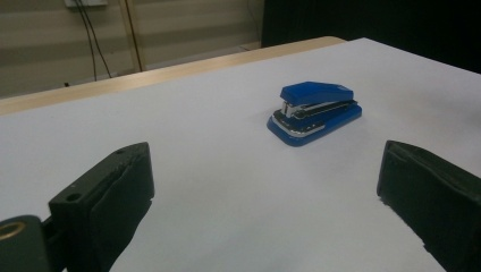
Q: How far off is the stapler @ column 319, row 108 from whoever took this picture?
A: 0.301 m
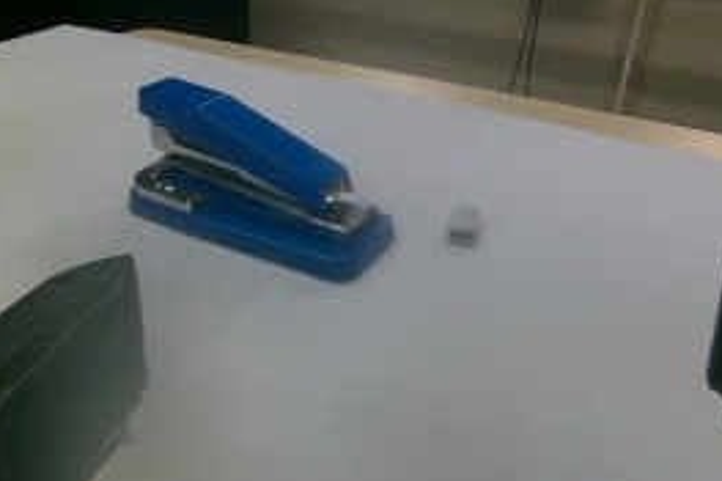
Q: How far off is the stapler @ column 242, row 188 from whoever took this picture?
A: 0.277 m
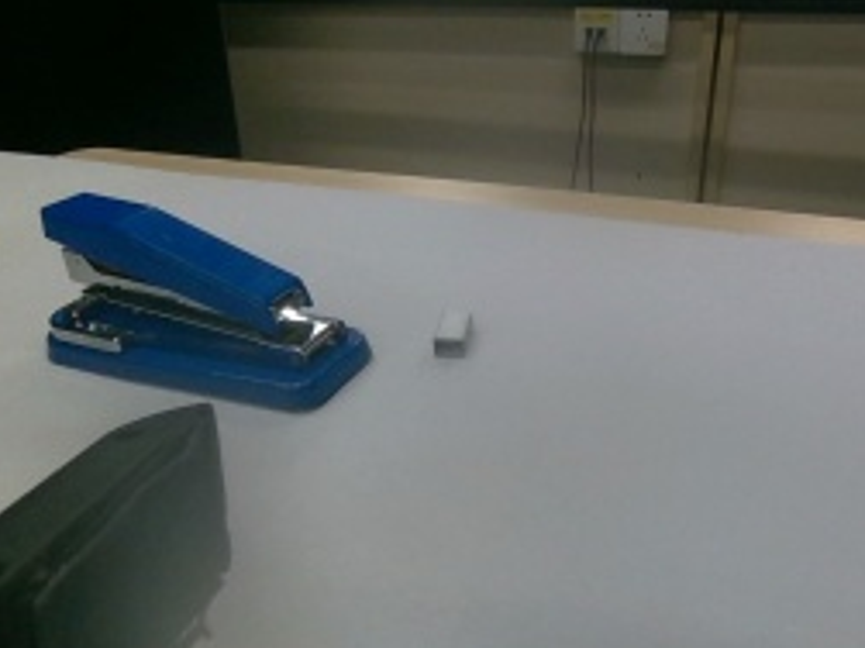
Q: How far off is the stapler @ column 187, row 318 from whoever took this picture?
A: 0.287 m
